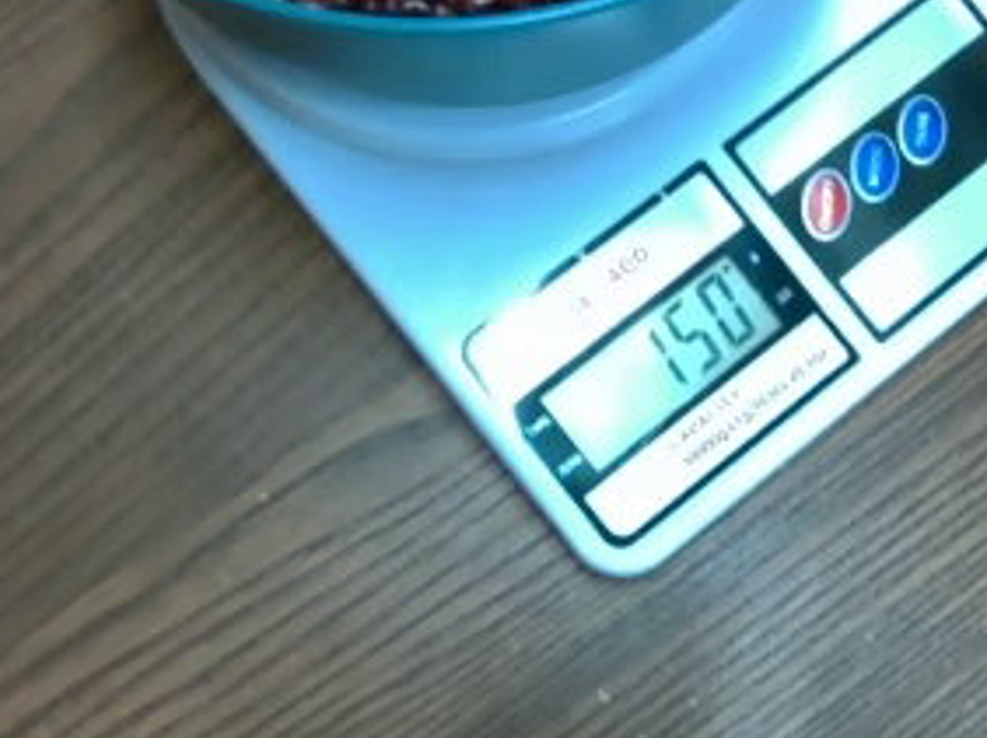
Q: What's the end-to-end length of the display @ (670, 355)?
A: Maybe 2.0 in.
Q: How wide is the display @ (670, 355), so I know how far to open the claw?
A: Probably around 0.8 in.
Q: Estimate how far from the lens the bowl is.
A: I'd estimate 7.3 in.
